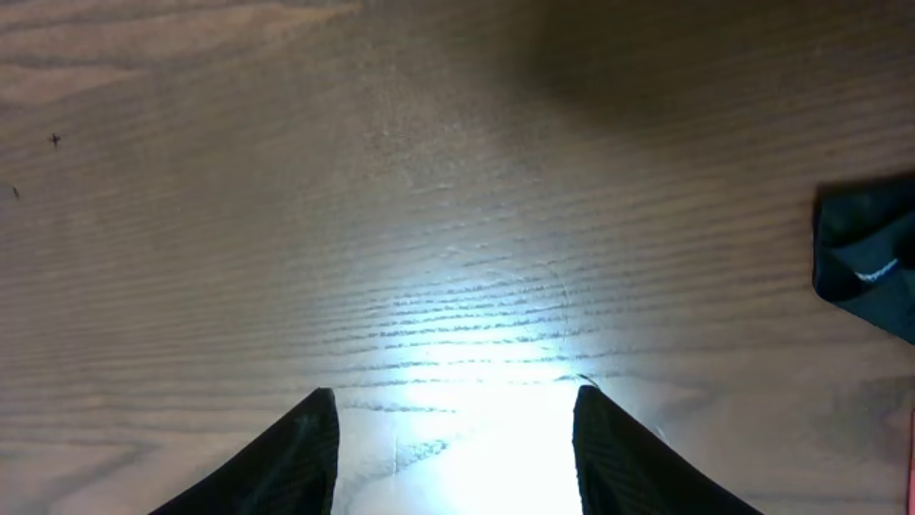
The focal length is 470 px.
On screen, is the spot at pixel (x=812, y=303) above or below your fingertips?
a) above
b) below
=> a)
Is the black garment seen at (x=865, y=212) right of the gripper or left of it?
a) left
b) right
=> b)
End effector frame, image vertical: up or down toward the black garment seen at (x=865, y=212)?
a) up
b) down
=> a)
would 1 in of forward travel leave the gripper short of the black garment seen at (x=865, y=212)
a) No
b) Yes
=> b)
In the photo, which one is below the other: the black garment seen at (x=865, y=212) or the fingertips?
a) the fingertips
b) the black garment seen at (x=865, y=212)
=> a)
